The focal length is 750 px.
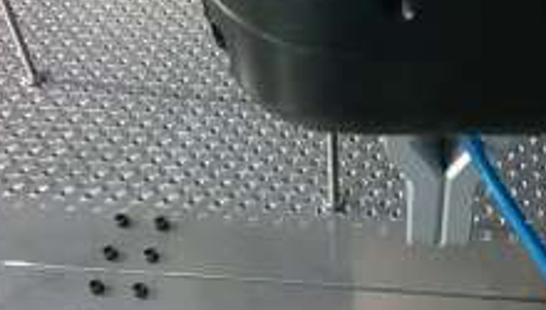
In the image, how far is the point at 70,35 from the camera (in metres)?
0.759

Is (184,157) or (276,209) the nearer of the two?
(276,209)

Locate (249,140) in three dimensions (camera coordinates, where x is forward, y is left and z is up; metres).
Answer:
(0.648, 0.020, 0.012)

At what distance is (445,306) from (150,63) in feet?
1.201

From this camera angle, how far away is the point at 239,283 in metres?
0.545

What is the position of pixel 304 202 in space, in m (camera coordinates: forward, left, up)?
(0.594, -0.024, -0.037)

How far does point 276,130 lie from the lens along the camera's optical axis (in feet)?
2.141

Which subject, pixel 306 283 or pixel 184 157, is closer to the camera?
pixel 306 283

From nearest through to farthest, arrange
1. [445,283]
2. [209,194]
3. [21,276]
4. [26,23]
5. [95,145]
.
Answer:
[445,283] < [21,276] < [209,194] < [95,145] < [26,23]

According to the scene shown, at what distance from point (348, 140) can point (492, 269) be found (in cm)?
17.1

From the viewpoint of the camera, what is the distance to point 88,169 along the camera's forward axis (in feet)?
2.086

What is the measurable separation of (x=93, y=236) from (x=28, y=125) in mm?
144

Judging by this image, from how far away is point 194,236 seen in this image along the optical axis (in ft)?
1.899

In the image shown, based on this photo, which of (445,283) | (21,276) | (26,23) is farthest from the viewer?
(26,23)

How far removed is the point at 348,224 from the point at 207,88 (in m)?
0.202

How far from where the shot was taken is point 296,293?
0.535 meters

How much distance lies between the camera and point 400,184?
0.598 m

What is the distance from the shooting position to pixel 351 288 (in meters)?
0.534

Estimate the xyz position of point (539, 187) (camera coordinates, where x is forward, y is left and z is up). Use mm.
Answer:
(584, -213, -25)

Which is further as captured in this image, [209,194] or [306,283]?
[209,194]

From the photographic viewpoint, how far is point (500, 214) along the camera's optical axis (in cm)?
56.8

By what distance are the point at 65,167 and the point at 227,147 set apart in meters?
0.128
